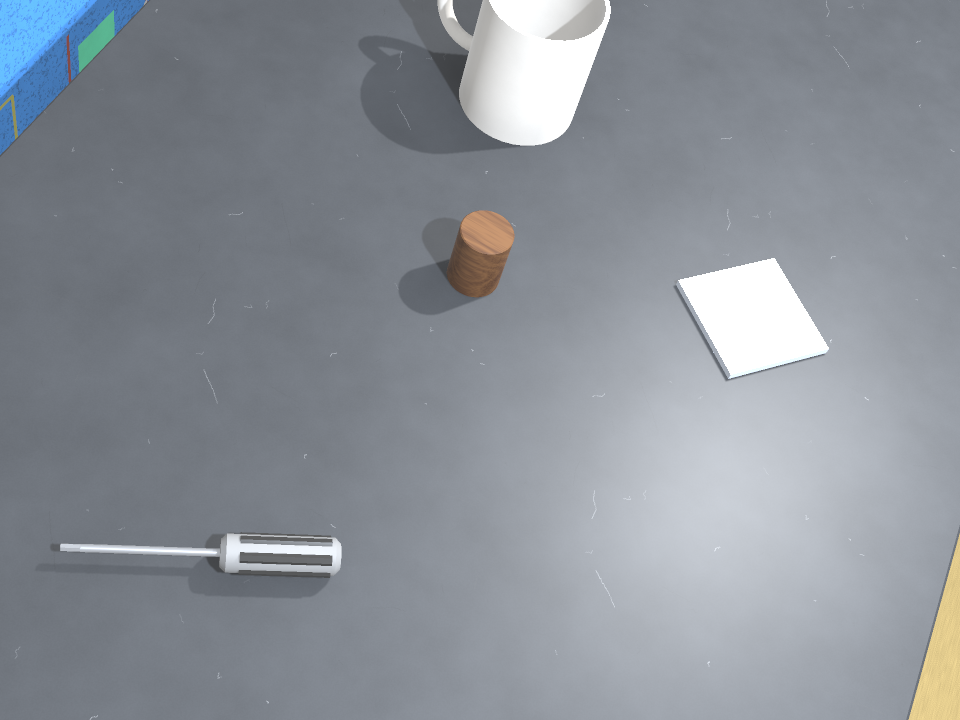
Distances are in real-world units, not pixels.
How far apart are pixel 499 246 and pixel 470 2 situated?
10.25 inches

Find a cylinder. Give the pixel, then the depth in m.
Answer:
(480, 253), 0.836 m

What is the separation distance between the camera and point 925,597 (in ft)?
2.689

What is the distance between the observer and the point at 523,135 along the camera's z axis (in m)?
0.942

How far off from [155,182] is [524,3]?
0.275 m

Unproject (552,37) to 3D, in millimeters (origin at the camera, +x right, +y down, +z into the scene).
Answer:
(50, -221, 967)

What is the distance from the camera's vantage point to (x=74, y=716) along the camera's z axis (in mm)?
685

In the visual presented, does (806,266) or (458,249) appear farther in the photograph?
(806,266)

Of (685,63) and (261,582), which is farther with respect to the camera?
(685,63)

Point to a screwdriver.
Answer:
(251, 554)

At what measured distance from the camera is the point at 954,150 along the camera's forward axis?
40.72 inches

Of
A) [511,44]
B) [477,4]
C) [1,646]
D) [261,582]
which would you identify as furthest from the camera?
[477,4]

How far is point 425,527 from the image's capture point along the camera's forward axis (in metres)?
0.779

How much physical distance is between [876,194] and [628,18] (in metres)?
0.222

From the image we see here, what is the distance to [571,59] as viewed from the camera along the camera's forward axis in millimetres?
890

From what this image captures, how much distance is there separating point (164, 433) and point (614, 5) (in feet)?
1.603

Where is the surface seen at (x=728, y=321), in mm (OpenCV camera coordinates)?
(158, -24, 897)

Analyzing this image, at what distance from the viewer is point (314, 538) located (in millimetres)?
740

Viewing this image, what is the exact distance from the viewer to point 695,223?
944mm
